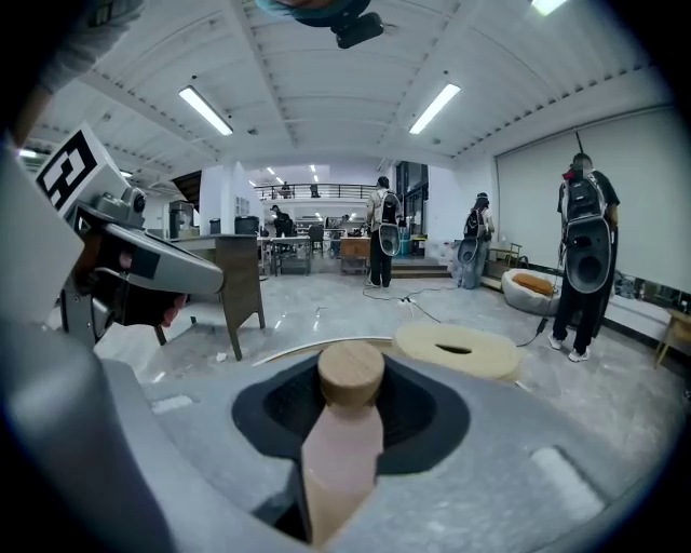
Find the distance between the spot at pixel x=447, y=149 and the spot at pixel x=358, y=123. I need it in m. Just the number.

2.23

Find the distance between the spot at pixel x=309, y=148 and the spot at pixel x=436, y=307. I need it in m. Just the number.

4.07

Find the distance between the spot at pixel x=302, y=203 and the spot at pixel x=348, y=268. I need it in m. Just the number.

3.84

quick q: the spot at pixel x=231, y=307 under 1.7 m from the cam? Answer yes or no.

Yes.

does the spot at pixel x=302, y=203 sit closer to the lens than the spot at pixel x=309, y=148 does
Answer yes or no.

No.

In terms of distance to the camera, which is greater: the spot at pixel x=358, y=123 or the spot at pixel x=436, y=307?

spot at pixel x=358, y=123

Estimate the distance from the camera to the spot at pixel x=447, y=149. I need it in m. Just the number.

2.98

